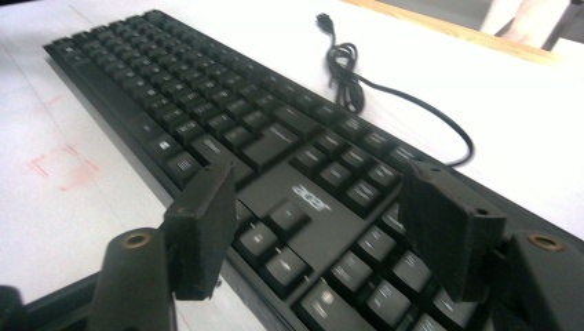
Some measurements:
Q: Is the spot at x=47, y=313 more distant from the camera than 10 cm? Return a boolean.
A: False
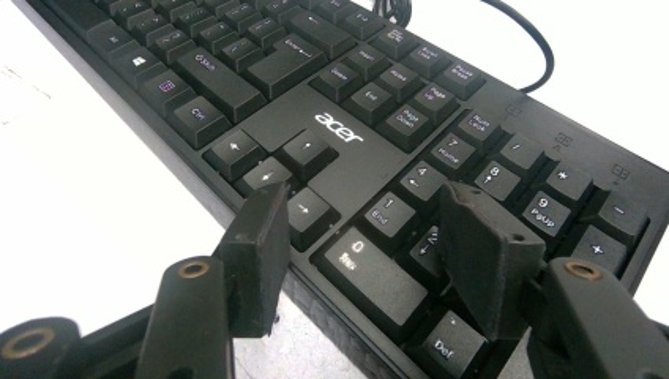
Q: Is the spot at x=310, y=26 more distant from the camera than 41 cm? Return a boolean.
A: False
